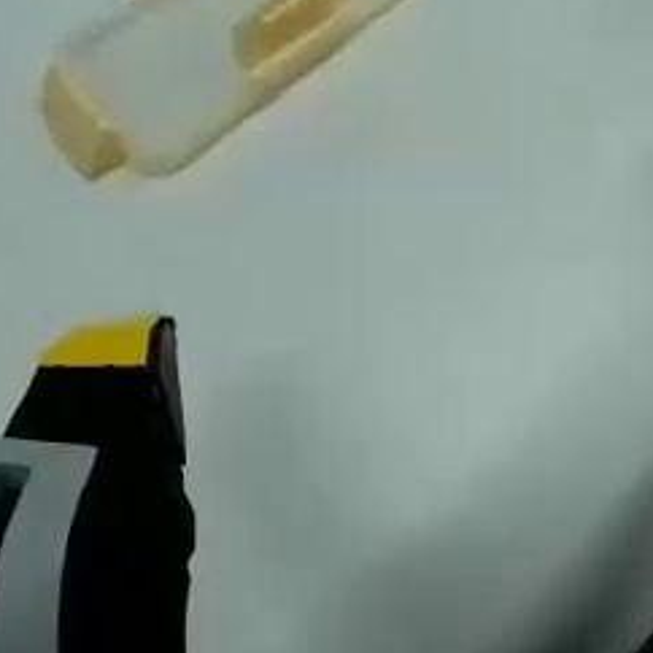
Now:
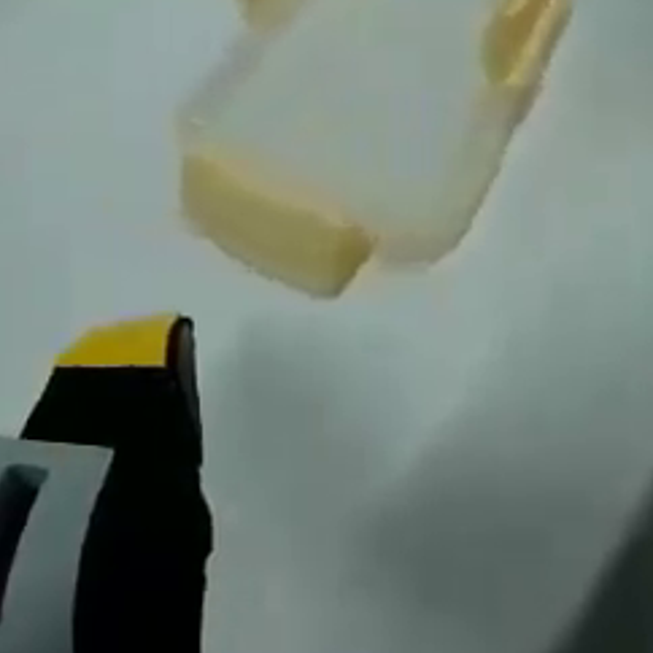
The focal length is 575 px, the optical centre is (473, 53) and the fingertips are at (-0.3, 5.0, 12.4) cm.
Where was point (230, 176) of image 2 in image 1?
[66, 84]
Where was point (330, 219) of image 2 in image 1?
[100, 124]
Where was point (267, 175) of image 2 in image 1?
[96, 96]
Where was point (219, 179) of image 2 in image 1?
[60, 84]
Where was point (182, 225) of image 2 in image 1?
[34, 109]
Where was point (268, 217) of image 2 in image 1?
[74, 113]
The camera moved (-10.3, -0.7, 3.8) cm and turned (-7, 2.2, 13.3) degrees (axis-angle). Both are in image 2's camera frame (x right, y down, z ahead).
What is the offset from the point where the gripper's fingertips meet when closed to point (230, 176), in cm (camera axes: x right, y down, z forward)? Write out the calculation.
In image 1: (66, 84)
Lens distortion: too large to triangulate
Depth by eye ≈ 15.5 cm
Right of the camera ≈ -7.1 cm
Down from the camera ≈ 3.6 cm
From the fingertips = (right, down, depth) − fingertips = (-7.1, 3.6, 15.5) − (-0.3, 5.0, 12.4) = (-6.8, -1.4, 3.1) cm
Between the fingers? no
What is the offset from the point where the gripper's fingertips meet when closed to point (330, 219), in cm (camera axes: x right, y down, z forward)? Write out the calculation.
In image 1: (100, 124)
Lens distortion: too large to triangulate
Depth by eye ≈ 14.5 cm
Right of the camera ≈ -3.8 cm
Down from the camera ≈ 4.4 cm
From the fingertips = (right, down, depth) − fingertips = (-3.8, 4.4, 14.5) − (-0.3, 5.0, 12.4) = (-3.5, -0.6, 2.1) cm
Between the fingers? no
